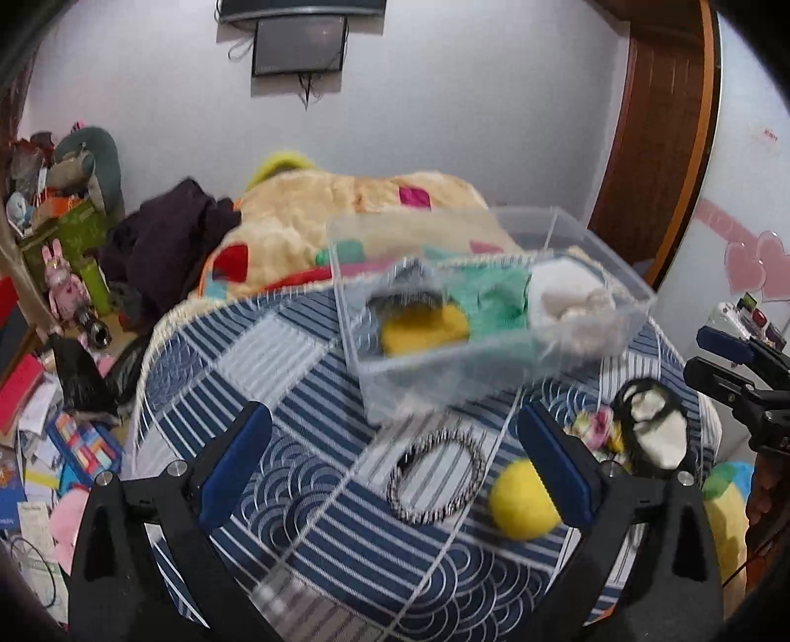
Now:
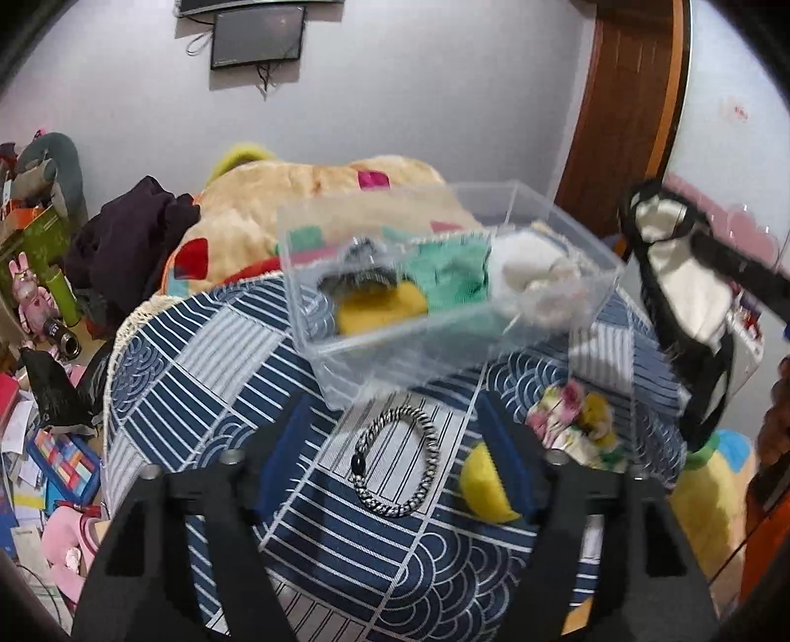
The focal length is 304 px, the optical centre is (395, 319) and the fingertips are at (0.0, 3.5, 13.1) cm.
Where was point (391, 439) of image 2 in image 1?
[426, 455]
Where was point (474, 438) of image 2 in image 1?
[505, 459]
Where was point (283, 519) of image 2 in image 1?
[316, 525]
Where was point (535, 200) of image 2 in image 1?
[571, 225]
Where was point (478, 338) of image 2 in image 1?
[515, 362]
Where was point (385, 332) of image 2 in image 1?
[431, 353]
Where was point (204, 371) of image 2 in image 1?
[245, 377]
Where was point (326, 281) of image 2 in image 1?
[375, 300]
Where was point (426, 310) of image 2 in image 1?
[468, 333]
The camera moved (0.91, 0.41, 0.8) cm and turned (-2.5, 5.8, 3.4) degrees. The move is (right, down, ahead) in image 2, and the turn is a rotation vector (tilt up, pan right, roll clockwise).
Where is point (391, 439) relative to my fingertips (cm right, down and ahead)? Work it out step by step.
Same point in image 1: (426, 455)
Lens distortion: too large to triangulate
Estimated depth ≈ 17.8 cm
Right of the camera ≈ -0.2 cm
Down from the camera ≈ 7.4 cm
Offset = (right, down, depth) - fingertips = (-0.2, 7.4, 17.8) - (0.0, 3.5, 13.1) = (-0.2, 3.9, 4.7) cm
Between the fingers? no
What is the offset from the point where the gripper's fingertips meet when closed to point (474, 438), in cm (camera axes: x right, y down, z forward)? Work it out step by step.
Same point in image 1: (505, 459)
Lens distortion: too large to triangulate
Estimated depth ≈ 18.0 cm
Right of the camera ≈ 5.1 cm
Down from the camera ≈ 7.7 cm
Offset = (right, down, depth) - fingertips = (5.1, 7.7, 18.0) - (0.0, 3.5, 13.1) = (5.1, 4.2, 4.9) cm
Between the fingers? no
